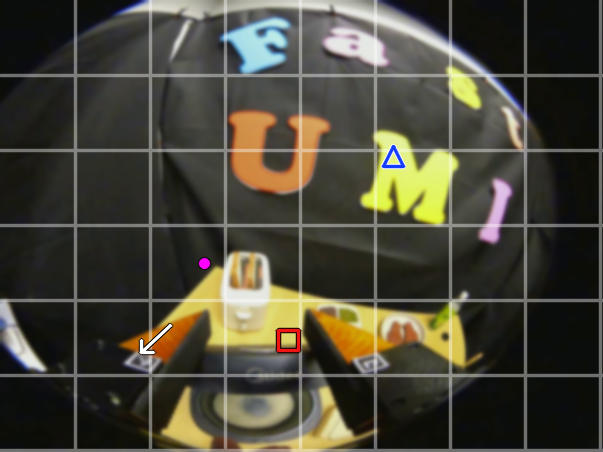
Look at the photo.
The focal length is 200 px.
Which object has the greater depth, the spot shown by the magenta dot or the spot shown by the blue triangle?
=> the spot shown by the magenta dot
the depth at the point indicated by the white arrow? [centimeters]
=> about 5.6 cm
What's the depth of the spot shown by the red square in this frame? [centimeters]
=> about 43.6 cm
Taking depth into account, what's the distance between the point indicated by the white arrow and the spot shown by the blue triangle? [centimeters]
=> about 67.7 cm
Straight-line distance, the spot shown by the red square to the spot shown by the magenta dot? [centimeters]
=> about 53.2 cm
